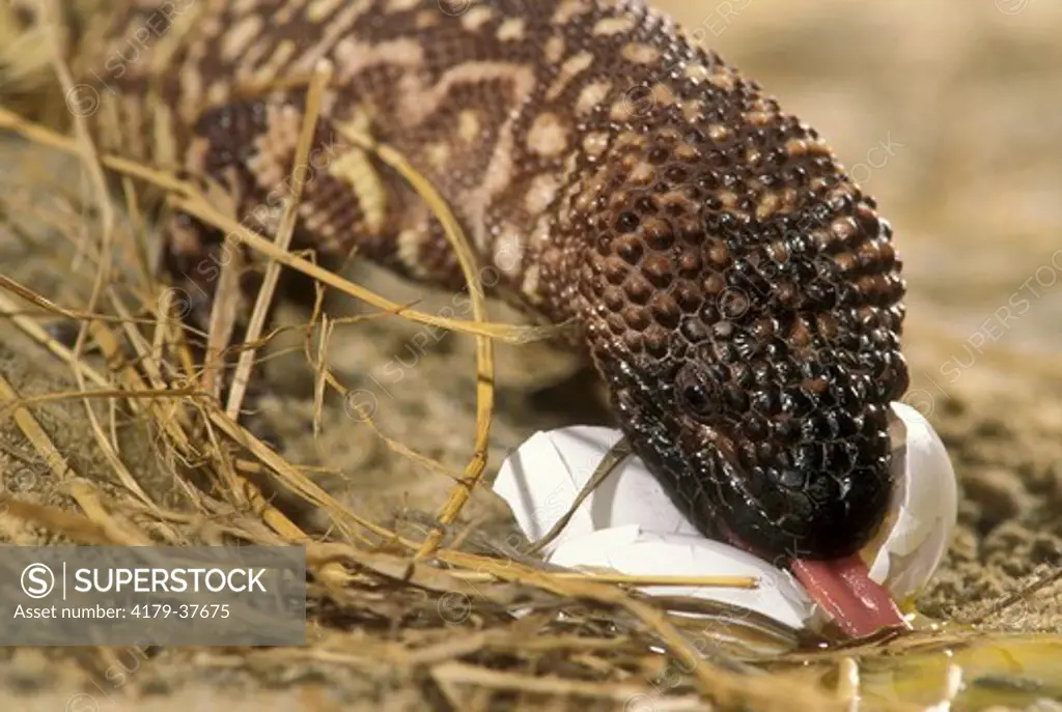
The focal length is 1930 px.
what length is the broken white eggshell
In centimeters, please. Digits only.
6.5
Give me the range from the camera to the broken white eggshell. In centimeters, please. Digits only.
26.5
